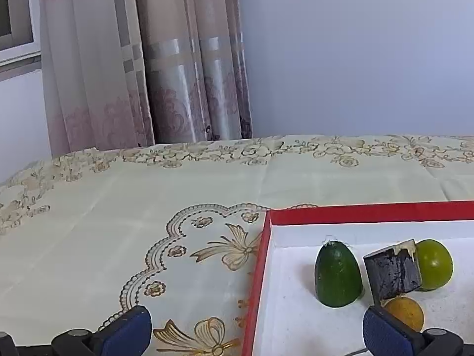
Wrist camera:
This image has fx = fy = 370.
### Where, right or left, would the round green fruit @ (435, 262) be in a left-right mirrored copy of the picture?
Left.

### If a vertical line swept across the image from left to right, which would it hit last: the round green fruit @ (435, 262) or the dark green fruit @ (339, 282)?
The round green fruit.

